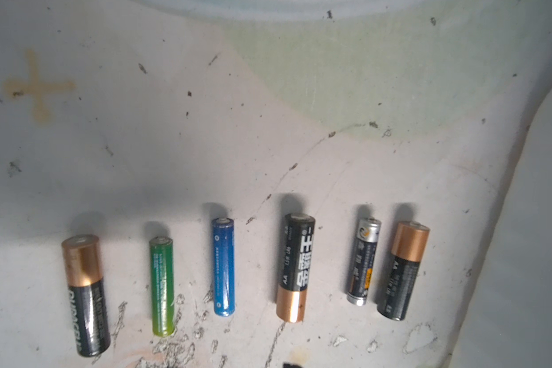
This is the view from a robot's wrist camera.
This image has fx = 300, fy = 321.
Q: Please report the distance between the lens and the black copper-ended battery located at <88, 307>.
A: 12.4 cm
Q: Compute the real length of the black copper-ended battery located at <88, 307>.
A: 4.9 cm
